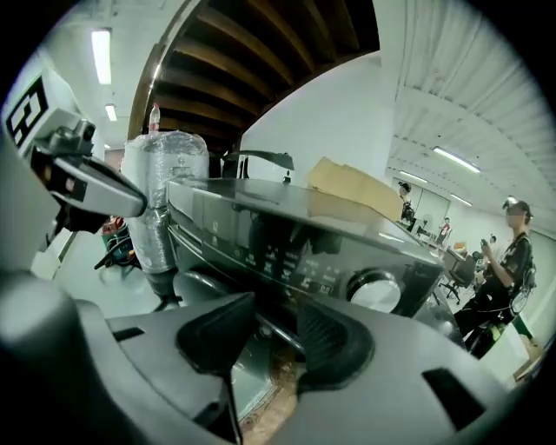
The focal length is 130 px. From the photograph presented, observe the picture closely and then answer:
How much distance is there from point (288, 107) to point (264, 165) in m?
0.90

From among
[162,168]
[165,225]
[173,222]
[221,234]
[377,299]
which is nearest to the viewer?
[377,299]

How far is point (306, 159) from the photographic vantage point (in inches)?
50.60

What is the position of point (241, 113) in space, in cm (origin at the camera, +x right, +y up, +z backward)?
(-45.3, 141.2, -129.6)

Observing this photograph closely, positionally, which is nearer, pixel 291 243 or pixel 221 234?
pixel 291 243

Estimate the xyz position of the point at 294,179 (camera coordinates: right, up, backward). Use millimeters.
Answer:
(177, 515, -1359)

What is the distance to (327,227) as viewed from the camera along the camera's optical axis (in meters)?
0.13

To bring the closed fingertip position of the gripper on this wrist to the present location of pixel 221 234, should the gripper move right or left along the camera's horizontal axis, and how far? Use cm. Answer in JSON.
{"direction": "left", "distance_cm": 8.1}

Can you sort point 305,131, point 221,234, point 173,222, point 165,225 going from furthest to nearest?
point 305,131
point 165,225
point 173,222
point 221,234

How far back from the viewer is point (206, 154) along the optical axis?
746 millimetres

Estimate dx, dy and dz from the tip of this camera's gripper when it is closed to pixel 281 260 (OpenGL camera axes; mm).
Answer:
(12, 12, -55)

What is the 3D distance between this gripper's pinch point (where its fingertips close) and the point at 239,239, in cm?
9.5

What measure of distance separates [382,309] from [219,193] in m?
0.27

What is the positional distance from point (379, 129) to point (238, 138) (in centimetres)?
175.9

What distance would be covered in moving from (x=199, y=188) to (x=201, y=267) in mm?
163

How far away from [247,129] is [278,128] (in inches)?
19.69

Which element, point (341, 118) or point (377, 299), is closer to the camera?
point (377, 299)

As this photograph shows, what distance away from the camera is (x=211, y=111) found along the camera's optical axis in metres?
1.10

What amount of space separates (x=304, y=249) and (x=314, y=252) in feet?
0.04

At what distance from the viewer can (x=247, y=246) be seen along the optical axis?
0.18 metres

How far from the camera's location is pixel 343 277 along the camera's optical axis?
0.14 metres

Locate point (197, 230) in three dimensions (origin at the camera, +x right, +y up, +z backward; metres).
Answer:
(-0.151, -0.006, -0.225)

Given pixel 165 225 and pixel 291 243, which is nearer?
pixel 291 243

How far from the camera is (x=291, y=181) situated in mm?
1300

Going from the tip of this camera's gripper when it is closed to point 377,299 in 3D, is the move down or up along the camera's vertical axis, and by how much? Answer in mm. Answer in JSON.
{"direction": "down", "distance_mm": 29}

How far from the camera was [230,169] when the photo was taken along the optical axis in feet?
3.85

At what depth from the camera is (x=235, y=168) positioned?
1128mm
